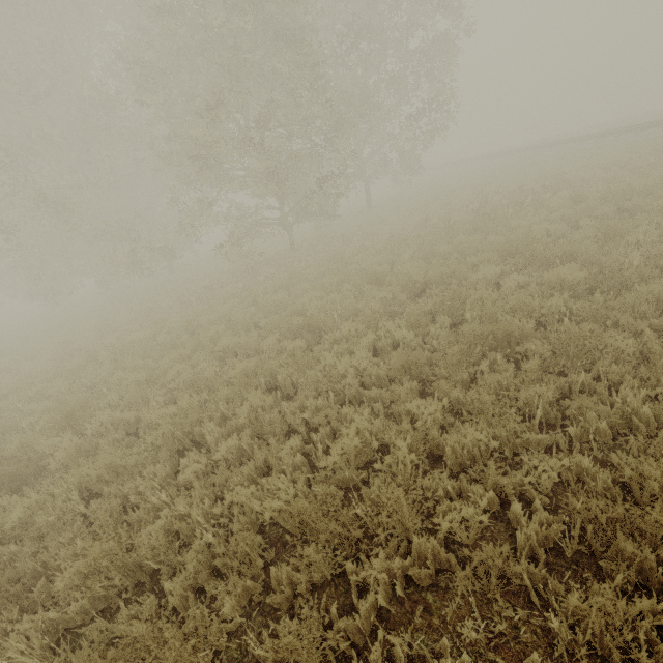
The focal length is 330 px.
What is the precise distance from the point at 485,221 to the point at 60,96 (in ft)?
65.7

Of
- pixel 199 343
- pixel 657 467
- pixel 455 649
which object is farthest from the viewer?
pixel 199 343

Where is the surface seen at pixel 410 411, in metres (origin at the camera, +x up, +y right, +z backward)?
(-1.17, 1.15, -4.82)

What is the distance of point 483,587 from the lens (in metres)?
2.79

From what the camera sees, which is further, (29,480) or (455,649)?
(29,480)

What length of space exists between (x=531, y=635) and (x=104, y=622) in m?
4.11

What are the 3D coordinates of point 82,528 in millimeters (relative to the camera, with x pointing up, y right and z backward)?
(-2581, -3259, -4336)

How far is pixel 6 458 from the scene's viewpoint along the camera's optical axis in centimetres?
658

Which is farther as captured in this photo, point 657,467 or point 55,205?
point 55,205

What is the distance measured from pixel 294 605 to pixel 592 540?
271cm

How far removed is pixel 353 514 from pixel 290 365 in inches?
132

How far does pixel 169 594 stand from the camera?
3467mm

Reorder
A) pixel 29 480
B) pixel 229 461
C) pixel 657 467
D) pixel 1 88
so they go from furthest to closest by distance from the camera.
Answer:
pixel 1 88
pixel 29 480
pixel 229 461
pixel 657 467

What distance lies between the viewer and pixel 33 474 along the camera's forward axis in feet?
19.9

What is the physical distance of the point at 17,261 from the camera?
55.0ft

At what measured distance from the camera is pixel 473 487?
336 cm

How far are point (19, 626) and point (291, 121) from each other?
53.6 feet

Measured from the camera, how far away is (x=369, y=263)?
11.2 meters

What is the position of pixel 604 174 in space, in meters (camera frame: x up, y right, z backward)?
(5.96, 10.37, -12.59)

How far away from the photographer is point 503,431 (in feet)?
12.4

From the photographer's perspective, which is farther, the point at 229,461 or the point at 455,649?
the point at 229,461

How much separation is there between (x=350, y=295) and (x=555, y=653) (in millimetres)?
8064

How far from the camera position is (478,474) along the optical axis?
3.81m
